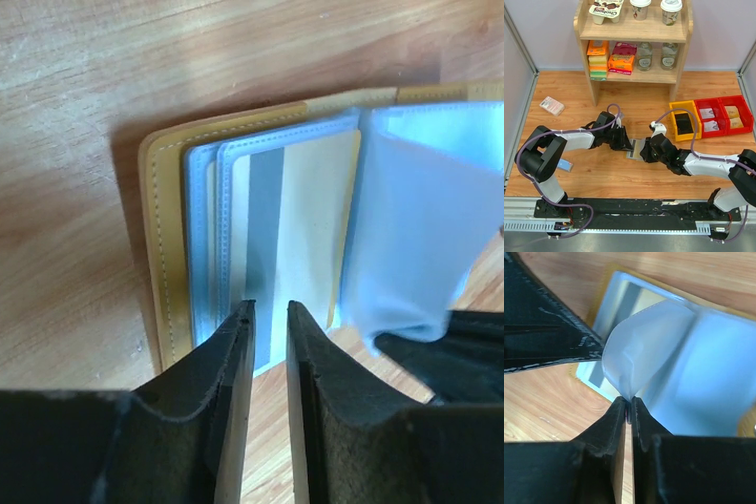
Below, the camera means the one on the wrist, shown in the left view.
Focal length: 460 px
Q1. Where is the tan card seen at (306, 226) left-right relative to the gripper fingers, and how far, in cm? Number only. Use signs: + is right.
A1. 1.3

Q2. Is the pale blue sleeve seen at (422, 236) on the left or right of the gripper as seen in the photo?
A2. right

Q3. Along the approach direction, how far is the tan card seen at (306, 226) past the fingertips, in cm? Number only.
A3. 2.1

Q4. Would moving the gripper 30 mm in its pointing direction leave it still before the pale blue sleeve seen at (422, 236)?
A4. No

